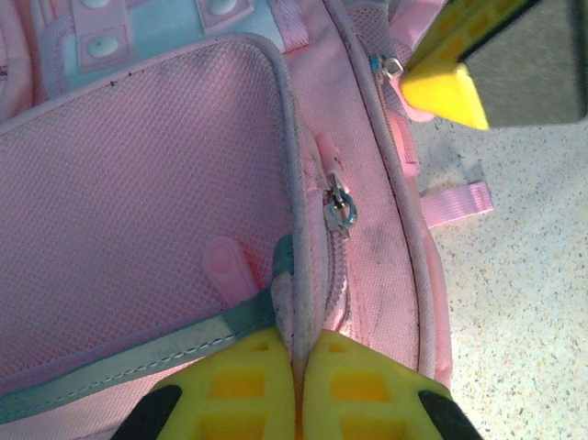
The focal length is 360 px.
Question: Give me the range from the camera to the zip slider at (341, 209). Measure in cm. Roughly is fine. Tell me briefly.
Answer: The zip slider at (341, 209) sits 10 centimetres from the camera.

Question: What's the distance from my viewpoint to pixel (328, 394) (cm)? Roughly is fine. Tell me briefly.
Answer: Pixel (328, 394) appears at a camera distance of 6 centimetres.

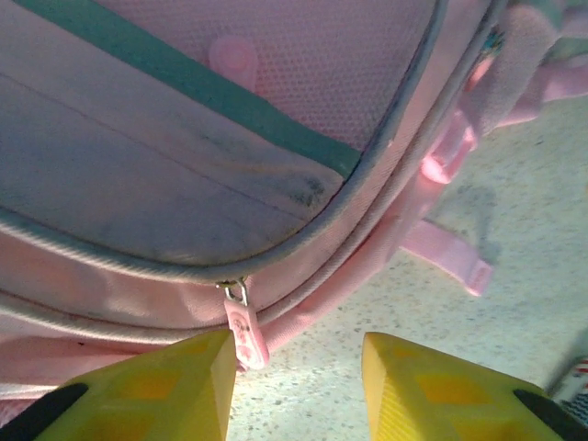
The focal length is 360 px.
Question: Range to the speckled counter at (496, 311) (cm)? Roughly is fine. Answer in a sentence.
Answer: The distance from the camera to the speckled counter at (496, 311) is 28 centimetres.

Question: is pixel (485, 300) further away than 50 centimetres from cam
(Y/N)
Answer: N

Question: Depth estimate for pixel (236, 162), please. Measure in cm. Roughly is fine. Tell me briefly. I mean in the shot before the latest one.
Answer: Pixel (236, 162) has a depth from the camera of 12 centimetres.

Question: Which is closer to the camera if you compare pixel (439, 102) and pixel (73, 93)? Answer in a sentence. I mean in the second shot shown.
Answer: From the camera's viewpoint, the closer of pixel (439, 102) and pixel (73, 93) is pixel (73, 93).

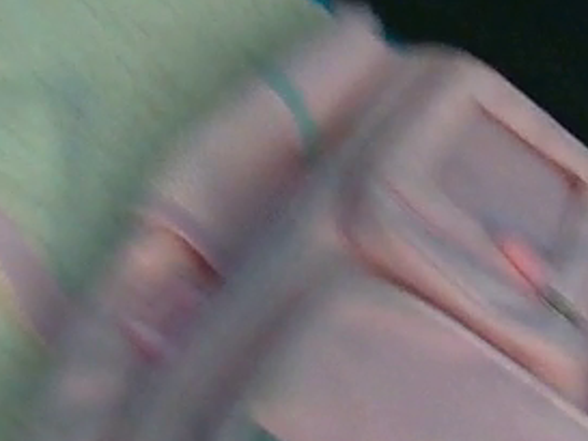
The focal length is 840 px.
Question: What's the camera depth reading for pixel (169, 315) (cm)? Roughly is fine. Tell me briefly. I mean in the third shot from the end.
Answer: The camera's distance to pixel (169, 315) comes out to 11 centimetres.

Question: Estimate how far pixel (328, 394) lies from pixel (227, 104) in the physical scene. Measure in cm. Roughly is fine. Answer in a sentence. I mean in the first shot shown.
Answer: A string stretched from pixel (227, 104) to pixel (328, 394) would measure 10 centimetres.

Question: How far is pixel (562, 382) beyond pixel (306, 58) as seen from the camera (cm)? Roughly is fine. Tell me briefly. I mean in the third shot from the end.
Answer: The range offset of pixel (562, 382) beyond pixel (306, 58) is 14 centimetres.

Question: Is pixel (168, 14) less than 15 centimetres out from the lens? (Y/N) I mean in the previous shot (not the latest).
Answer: Y

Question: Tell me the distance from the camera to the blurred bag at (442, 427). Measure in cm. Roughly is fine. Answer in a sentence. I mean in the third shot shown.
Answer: The camera sees the blurred bag at (442, 427) at a depth of 27 centimetres.

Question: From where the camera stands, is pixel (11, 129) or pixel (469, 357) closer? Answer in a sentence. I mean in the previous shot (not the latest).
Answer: Out of pixel (11, 129) and pixel (469, 357), closest to the camera is pixel (11, 129).

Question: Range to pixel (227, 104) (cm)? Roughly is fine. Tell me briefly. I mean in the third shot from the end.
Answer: The camera depth at pixel (227, 104) is 12 centimetres.

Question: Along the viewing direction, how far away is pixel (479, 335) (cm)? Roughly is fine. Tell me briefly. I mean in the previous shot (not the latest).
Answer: The camera is separated from pixel (479, 335) by 28 centimetres.

